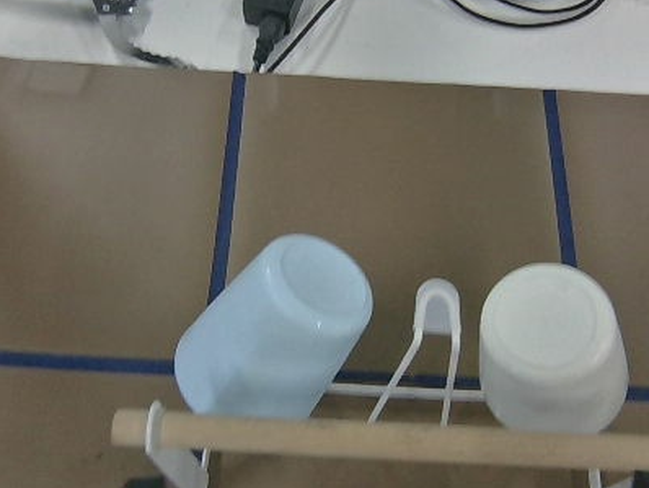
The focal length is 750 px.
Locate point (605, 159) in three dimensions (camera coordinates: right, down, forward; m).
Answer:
(0.198, -0.060, 0.523)

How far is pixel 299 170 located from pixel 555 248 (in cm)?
18.1

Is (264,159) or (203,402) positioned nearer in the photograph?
(203,402)

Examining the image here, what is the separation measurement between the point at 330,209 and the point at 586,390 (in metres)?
0.216

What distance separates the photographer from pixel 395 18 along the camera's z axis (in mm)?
657

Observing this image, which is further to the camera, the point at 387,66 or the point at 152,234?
the point at 387,66

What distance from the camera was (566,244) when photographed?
0.499 m

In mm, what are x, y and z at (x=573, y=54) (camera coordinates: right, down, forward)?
(210, -160, 627)

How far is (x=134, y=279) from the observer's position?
0.493 metres

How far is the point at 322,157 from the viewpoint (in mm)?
526

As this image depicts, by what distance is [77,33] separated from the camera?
0.590m

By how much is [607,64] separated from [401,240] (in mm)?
269

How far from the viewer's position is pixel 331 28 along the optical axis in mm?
645

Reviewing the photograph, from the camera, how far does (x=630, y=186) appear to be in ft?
1.689

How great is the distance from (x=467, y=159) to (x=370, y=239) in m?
0.092

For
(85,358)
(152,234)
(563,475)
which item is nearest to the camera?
(563,475)

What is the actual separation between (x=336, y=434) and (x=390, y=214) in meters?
0.247

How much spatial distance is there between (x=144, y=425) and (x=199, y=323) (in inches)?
3.05

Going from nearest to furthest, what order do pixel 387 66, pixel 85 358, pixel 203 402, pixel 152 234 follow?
pixel 203 402 → pixel 85 358 → pixel 152 234 → pixel 387 66

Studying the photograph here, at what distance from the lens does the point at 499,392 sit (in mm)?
375

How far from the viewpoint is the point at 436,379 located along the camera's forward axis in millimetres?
467

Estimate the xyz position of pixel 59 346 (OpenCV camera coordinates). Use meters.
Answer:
(-0.165, 0.064, 0.476)

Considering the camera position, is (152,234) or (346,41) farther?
(346,41)
